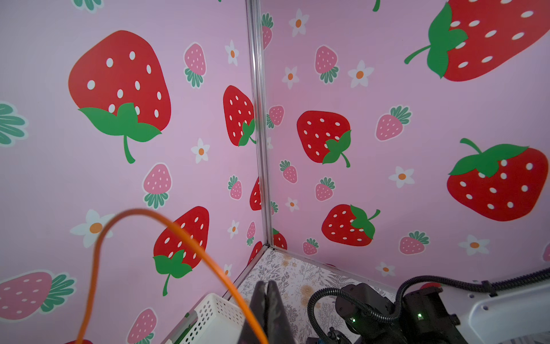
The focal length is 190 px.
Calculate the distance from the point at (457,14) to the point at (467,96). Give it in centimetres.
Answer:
16.1 centimetres
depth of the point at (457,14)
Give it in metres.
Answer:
0.404 metres
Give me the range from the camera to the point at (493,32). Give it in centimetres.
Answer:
39.0 centimetres
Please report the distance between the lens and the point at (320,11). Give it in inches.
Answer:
20.6 inches
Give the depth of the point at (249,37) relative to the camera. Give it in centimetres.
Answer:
62.6 centimetres
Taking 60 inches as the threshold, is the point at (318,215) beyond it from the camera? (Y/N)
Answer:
N
